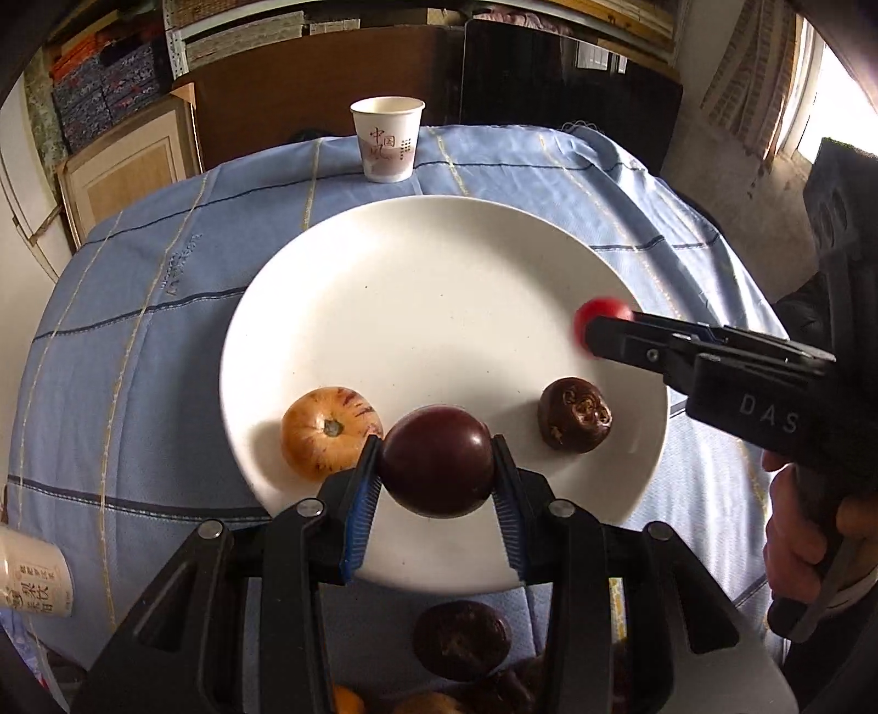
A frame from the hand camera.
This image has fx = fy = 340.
**Quick one: is the smooth dark purple fruit located at (437, 459) under 0.57 in wide? (yes/no)**
No

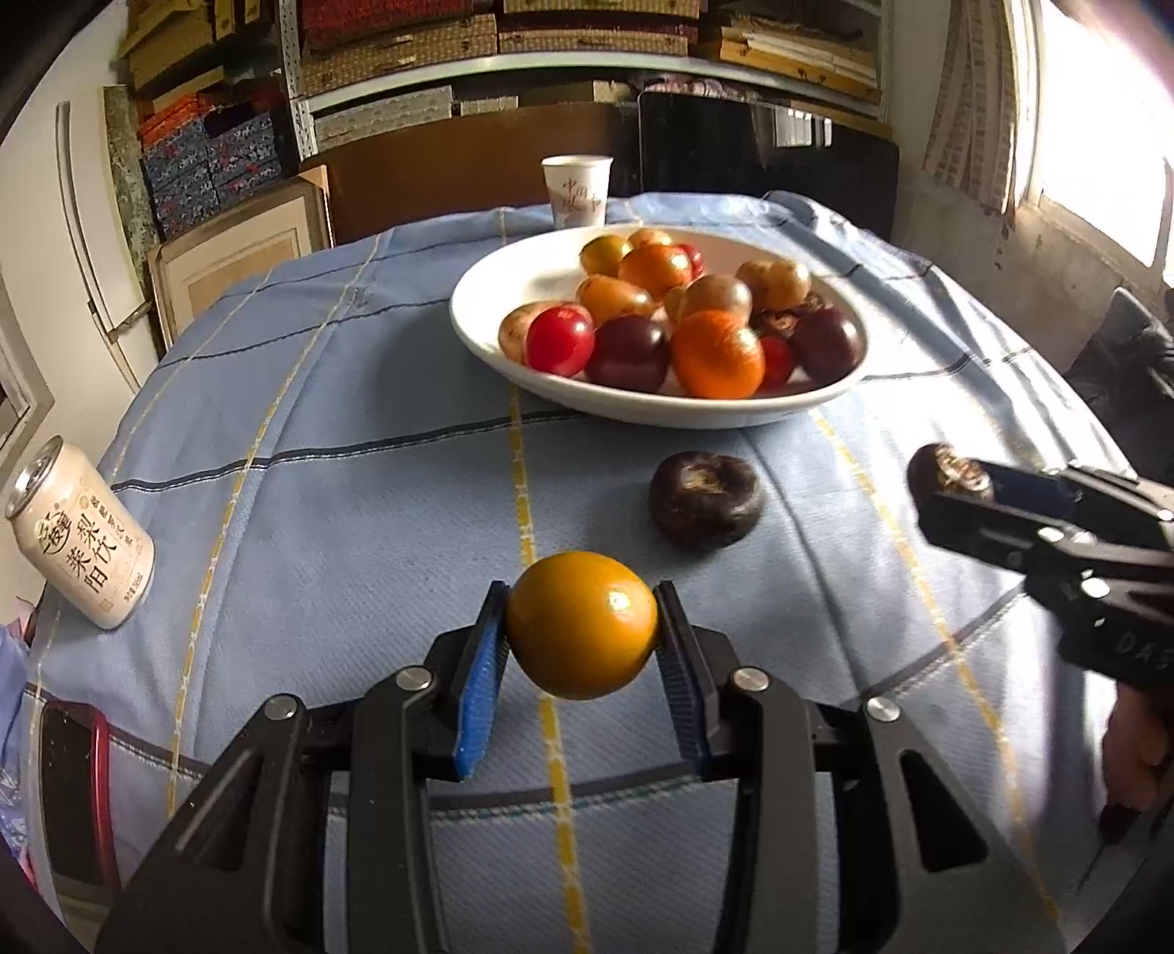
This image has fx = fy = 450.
**Quick one: is the dark fruit located at (706, 498) under 0.9 in wide? (yes/no)**
No

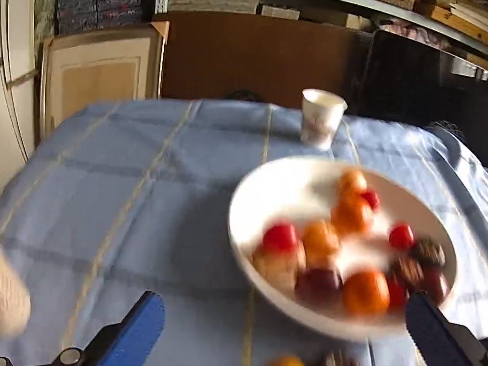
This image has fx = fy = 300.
**Quick one: is the paper cup located at (322, 109) under 1.1 in wide? (yes/no)**
No

